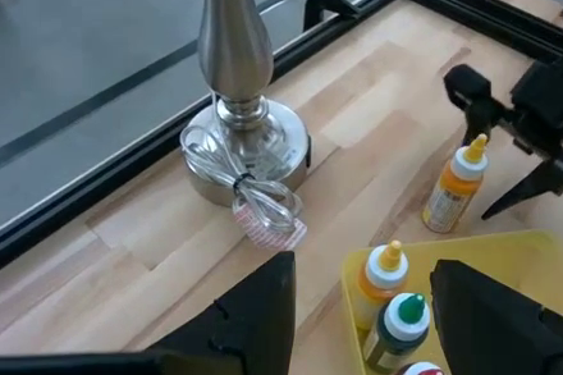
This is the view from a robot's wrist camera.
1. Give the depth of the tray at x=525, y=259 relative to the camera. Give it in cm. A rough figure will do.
37 centimeters.
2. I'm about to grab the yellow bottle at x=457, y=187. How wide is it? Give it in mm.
32 millimeters.
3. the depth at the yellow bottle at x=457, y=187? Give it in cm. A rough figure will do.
35 centimeters.
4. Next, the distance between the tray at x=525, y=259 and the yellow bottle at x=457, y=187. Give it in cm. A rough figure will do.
9 centimeters.
